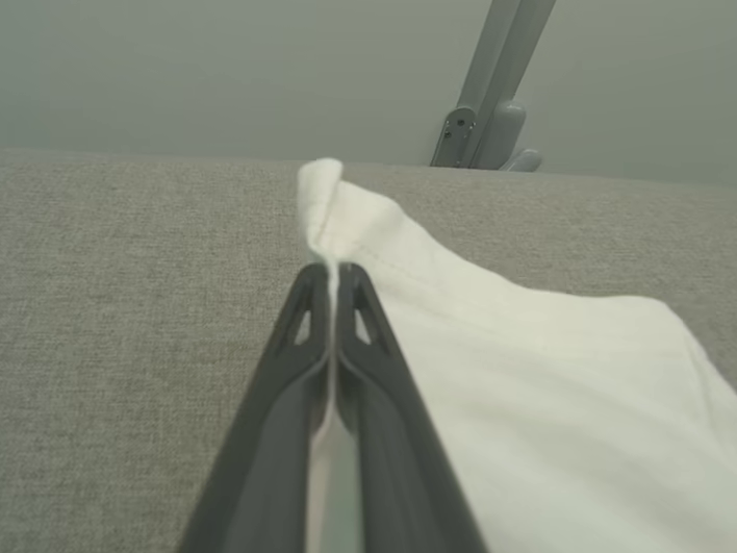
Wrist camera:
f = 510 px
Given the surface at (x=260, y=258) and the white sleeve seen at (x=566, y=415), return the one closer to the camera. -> The white sleeve seen at (x=566, y=415).
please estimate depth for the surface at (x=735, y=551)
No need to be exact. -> About 14 cm.
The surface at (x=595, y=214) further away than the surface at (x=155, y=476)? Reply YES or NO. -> YES.
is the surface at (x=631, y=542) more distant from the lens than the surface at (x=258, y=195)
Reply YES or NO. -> NO.
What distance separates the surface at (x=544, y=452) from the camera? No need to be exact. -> The camera is 14 cm from the surface at (x=544, y=452).
